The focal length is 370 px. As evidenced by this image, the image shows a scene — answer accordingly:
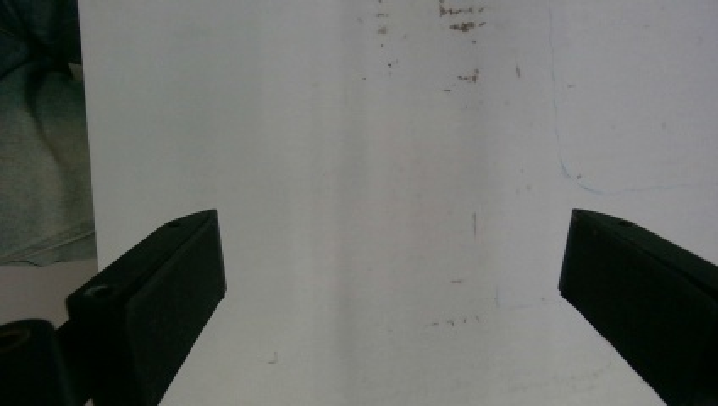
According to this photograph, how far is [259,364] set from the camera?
234mm

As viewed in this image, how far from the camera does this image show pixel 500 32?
0.245 m

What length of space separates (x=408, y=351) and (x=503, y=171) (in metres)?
0.135

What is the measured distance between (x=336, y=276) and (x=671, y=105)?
263 mm

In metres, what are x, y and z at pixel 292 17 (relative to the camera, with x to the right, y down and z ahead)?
(-0.042, -0.117, 0.231)

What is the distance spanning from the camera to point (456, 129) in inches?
9.57

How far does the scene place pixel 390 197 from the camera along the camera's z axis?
24.0cm

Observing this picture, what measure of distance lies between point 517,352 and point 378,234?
12.7 cm

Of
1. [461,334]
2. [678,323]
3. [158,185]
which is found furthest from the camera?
[461,334]

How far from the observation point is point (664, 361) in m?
0.069

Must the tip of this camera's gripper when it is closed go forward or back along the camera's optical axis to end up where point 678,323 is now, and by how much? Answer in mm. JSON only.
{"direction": "back", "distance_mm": 47}

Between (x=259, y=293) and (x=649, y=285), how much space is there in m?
0.205

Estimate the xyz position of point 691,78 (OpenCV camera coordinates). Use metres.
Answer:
(0.236, -0.088, 0.259)

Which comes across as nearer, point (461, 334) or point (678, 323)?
point (678, 323)

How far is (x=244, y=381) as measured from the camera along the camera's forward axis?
234 mm

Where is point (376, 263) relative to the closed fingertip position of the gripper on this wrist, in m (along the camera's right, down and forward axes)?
(0.003, 0.033, 0.128)

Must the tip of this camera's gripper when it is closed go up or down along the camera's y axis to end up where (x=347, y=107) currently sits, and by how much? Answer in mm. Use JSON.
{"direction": "up", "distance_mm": 68}

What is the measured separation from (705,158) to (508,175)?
14.8cm

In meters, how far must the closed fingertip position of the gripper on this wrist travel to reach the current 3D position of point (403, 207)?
0.130

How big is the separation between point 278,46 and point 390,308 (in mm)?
183

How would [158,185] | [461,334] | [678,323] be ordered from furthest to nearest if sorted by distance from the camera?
[461,334], [158,185], [678,323]

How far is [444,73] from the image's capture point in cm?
24.1

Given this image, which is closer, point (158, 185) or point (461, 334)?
point (158, 185)

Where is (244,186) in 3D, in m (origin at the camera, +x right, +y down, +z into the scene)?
(-0.071, -0.010, 0.231)

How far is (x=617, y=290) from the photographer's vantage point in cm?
7.9

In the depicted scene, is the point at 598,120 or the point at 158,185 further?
the point at 598,120

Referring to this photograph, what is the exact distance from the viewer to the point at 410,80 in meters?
0.239
